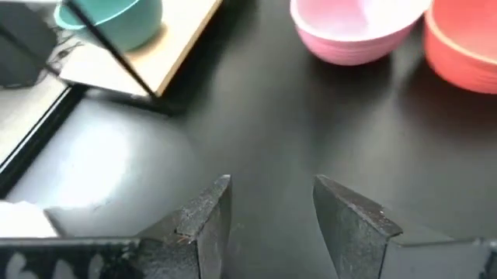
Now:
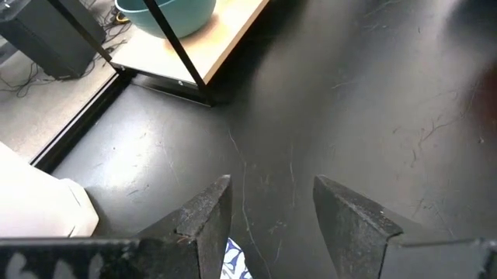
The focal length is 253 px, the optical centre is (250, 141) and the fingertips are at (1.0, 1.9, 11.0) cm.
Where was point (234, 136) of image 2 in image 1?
[196, 144]
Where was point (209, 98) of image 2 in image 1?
[165, 108]
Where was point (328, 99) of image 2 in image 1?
[290, 105]
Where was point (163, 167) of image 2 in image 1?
[125, 181]
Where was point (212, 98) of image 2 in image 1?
[168, 108]
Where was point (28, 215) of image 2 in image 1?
out of view
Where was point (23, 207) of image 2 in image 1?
out of view
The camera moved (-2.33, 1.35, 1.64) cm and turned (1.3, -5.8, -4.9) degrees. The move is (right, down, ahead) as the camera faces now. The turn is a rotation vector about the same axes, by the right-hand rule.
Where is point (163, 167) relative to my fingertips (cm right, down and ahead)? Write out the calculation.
Match in image 1: (125, 181)
Lens distortion: small, but the parallax is too slight for a reliable depth
Estimated depth ≈ 32.9 cm
Right of the camera = (x - centre x) · depth / focal length = (163 - 250) · 32.9 / 253 = -11.3 cm
Down from the camera = (y - centre y) · depth / focal length = (167 - 141) · 32.9 / 253 = 3.4 cm
From the fingertips = (right, down, depth) - fingertips = (-11.3, 3.4, 32.9) - (1.0, 1.9, 11.0) = (-12.3, 1.5, 21.9) cm
Is that point where the fingertips would close? no
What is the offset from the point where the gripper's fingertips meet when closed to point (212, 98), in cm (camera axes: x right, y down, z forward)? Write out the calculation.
Match in image 1: (168, 108)
Lens distortion: small
Corrected for the turn = (168, 108) rotated by (-1.3, 5.8, 4.9) degrees = (198, 109)
Parallax in x = 198 - 212 = -14 px
Pixels from centre = 198 - 250 = -52 px
Depth = (focal length · move right - pixels from centre · move ahead) / parallax = (253 · (-2.33) - (-52) · 1.64) / (-14) = (-589.49 - (-85.28)) / (-14) = -504.21 / (-14) = 36.0 cm
Right of the camera = (x - centre x) · depth / focal length = (212 - 250) · 36.0 / 253 = -5.4 cm
Down from the camera = (y - centre y) · depth / focal length = (98 - 141) · 36.0 / 253 = -6.1 cm
From the fingertips = (right, down, depth) - fingertips = (-5.4, -6.1, 36.0) - (1.0, 1.9, 11.0) = (-6.4, -8.0, 25.0) cm
Is that point where the fingertips would close? no
